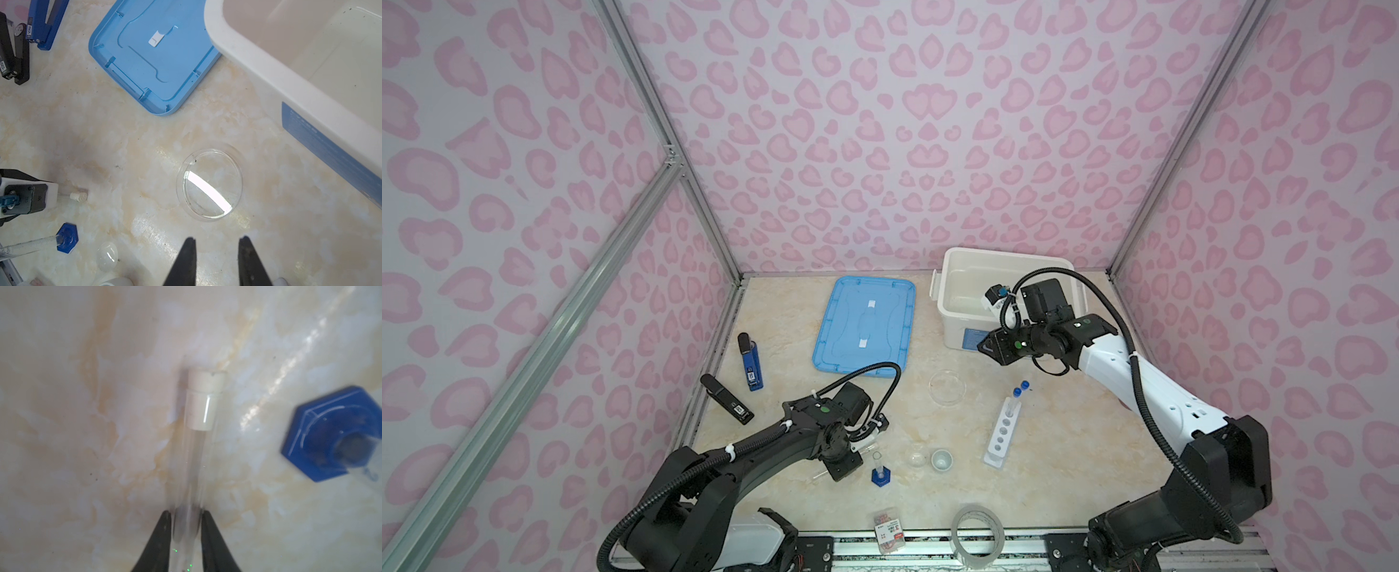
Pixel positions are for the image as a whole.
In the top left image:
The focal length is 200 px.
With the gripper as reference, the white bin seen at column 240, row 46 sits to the right.
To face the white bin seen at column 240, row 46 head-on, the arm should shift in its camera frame up.
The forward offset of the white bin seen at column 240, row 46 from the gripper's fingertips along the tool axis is 2.7 inches.
